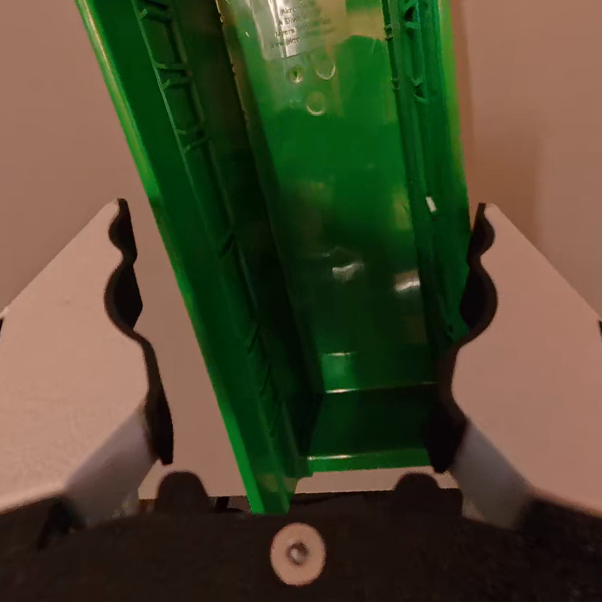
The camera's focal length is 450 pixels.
Question: What is the distance between the spot at pixel (512, 267) and the long green bin seen at (305, 149), measured point to point? Answer in millimetres. Answer in a sentence.
Answer: The vector from the spot at pixel (512, 267) to the long green bin seen at (305, 149) has a length of 144 mm.

Question: Distance of the long green bin seen at (305, 149) from the lens? Answer in millimetres. Answer in a sentence.
Answer: From where the picture was taken, the long green bin seen at (305, 149) is about 219 mm away.

Question: How much distance separates the camera from the spot at pixel (260, 280)? Answer in millimetres. Answer in a sentence.
Answer: In camera coordinates, the spot at pixel (260, 280) has a depth of 224 mm.

Question: Relative to the camera, is the spot at pixel (512, 267) nearer than the spot at pixel (298, 229)? True or false?
Answer: True

